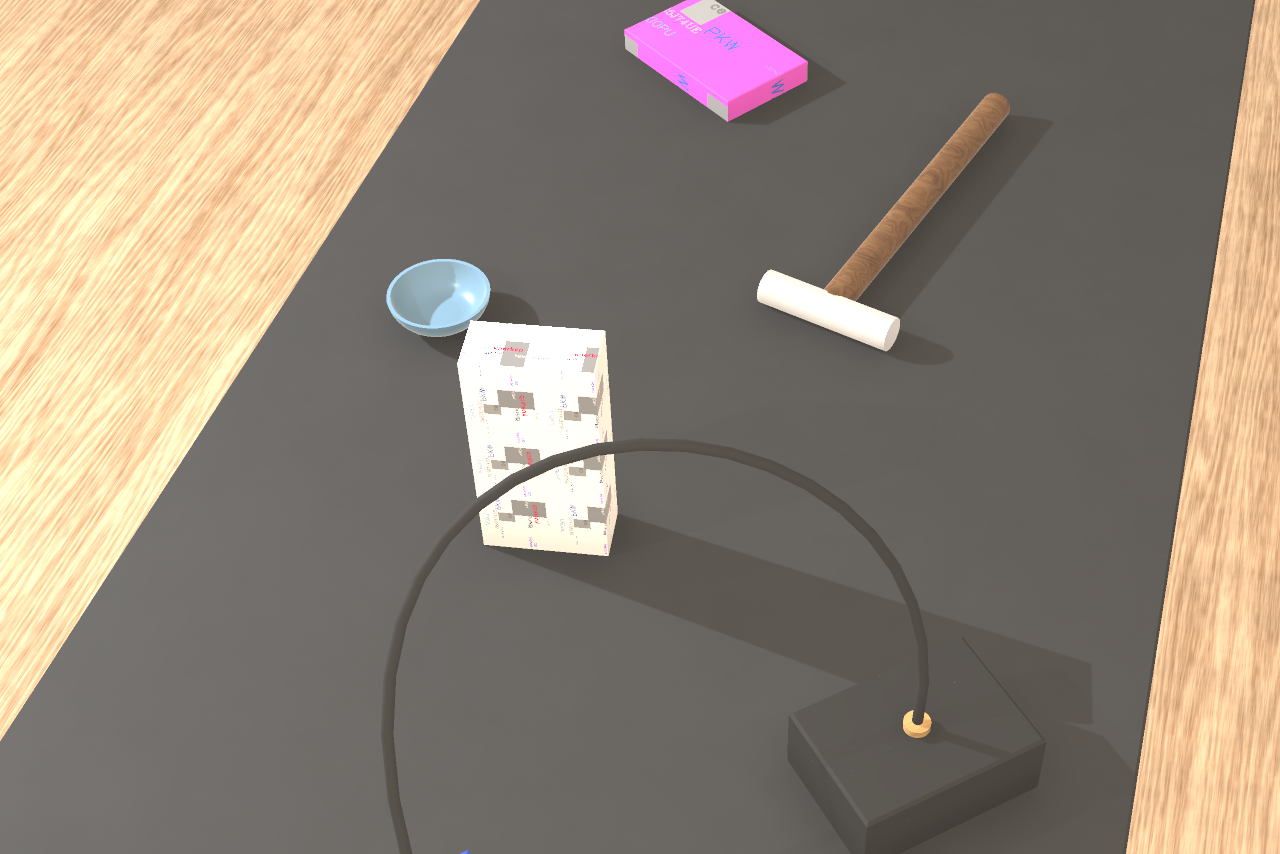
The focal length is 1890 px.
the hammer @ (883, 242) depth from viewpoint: 1.48 metres
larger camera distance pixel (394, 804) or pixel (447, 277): Pixel (447, 277)
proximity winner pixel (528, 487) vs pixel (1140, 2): Pixel (528, 487)
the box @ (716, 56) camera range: 1.67 metres
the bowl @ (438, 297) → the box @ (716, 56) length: 0.37 metres
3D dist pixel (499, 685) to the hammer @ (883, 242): 0.49 metres
